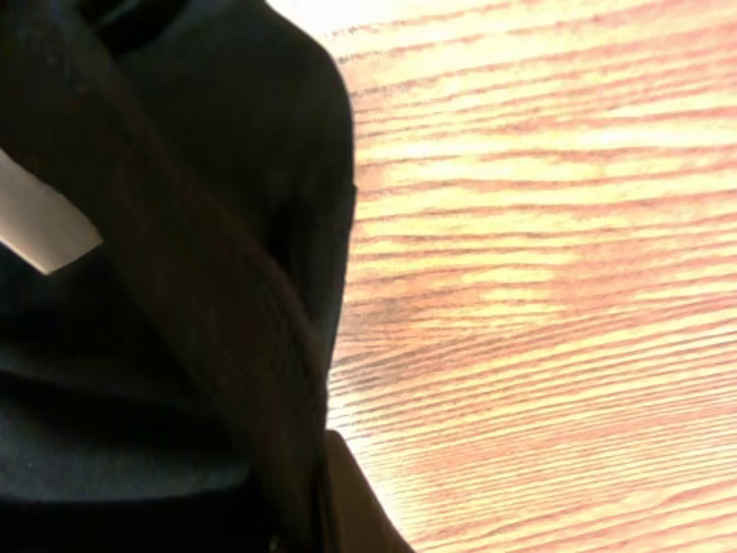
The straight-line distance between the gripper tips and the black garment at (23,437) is 12.2 cm.
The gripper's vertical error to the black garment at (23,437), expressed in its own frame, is 4.9 cm down.
